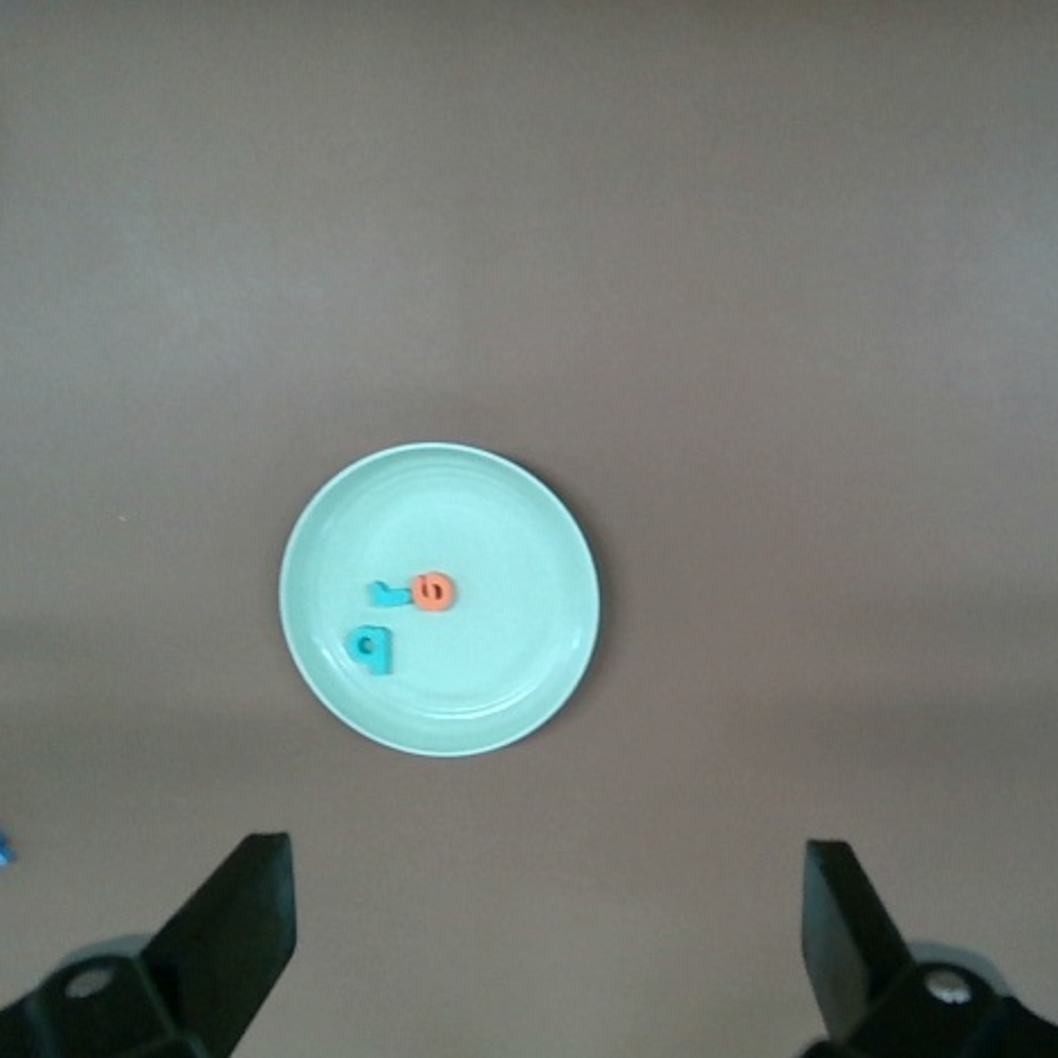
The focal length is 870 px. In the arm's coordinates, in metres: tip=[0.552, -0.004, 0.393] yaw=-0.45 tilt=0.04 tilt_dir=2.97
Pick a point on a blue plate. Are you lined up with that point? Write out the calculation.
Blue plate: at (470, 675)
Going straight down, the gripper lands at: (614, 558)
Gap right in the picture ≈ -0.094 m
Gap up in the picture ≈ -0.075 m
Picture right, in the arm's axes = (cos(yaw), sin(yaw)) = (cos(-0.45), sin(-0.45)) = (0.900, -0.435)
Picture up, in the arm's axes = (-sin(yaw), cos(yaw)) = (0.435, 0.900)
Move = gap right * picture right + gap up * picture up = -0.094 * (0.900, -0.435) + (-0.075) * (0.435, 0.900) = (-0.117, -0.027) m
Target = tip + move = (0.552, -0.004) + (-0.117, -0.027) = (0.435, -0.031) m
Distance to move = sqrt((-0.117)^2 + (-0.027)^2) = 0.120 m
Lined up (within 0.02 m)? 0.120 >= 0.02, so no
